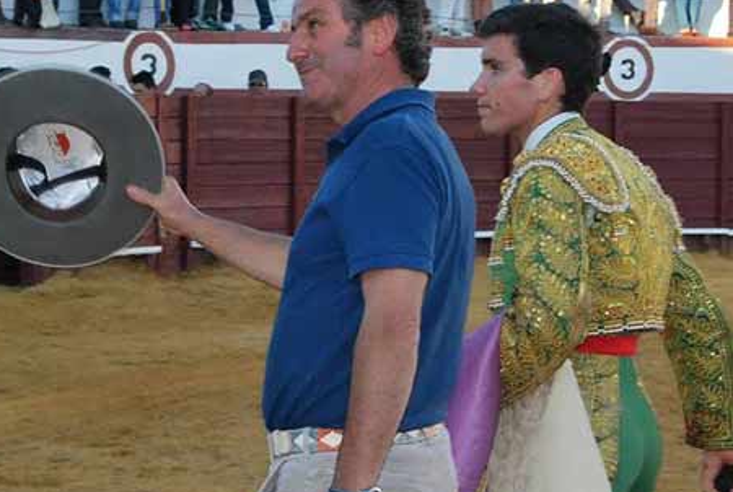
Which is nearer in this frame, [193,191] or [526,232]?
[526,232]

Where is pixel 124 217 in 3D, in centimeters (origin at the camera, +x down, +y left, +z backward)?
(-5, 39, -317)

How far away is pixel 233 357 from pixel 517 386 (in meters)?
6.57

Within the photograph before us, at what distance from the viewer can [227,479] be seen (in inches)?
254

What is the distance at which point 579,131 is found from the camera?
10.2 feet

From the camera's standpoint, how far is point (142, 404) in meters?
8.01

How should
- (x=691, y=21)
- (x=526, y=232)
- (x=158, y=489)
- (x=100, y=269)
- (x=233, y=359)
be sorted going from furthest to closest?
1. (x=691, y=21)
2. (x=100, y=269)
3. (x=233, y=359)
4. (x=158, y=489)
5. (x=526, y=232)

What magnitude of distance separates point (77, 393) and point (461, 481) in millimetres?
5574

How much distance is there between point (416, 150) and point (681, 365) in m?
1.06

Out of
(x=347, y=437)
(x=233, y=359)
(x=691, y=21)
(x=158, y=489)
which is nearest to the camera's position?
(x=347, y=437)

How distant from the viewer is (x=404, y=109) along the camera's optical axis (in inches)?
96.9

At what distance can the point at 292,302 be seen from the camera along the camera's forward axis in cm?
247

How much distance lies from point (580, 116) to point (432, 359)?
0.76m

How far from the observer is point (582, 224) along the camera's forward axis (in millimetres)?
2974

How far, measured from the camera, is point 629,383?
310 centimetres

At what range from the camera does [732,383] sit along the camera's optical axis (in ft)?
10.8

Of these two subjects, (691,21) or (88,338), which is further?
(691,21)

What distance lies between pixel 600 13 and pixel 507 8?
1368 cm

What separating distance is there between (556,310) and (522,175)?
9.6 inches

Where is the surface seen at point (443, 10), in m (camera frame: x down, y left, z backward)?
(-1.89, -0.62, -15.74)

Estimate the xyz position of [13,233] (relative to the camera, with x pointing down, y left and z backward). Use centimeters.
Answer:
(-2, 58, -325)

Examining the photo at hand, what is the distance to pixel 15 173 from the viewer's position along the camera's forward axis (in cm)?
327

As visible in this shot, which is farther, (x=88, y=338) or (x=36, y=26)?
(x=36, y=26)
